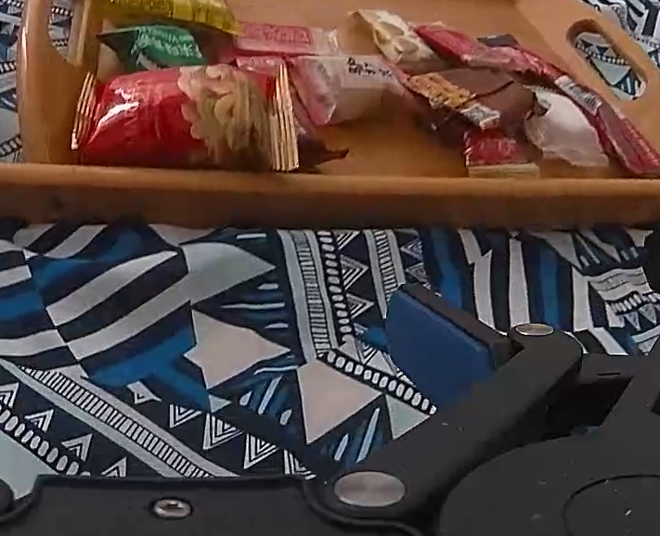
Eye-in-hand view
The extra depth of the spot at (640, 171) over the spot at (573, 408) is 240 millimetres.
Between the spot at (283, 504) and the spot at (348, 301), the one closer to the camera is the spot at (283, 504).
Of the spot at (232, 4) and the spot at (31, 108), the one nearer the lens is the spot at (31, 108).
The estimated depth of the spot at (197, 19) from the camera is 329 millimetres.
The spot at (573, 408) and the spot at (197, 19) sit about 294 millimetres from each other.
